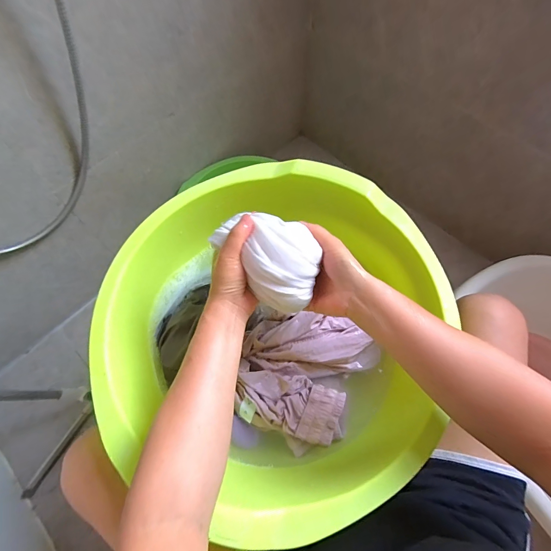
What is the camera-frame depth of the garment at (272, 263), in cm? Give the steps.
Opposite edges: (234, 215), (308, 304)
True size across the view ~ 13.3 cm
Apparent size = sqrt((308 - 234)**2 + (304 - 215)**2) = 116 px
Focal length ~ 310 px
Depth = focal length * true size / apparent size = 310 * 13.3 / 116 = 35.5 cm
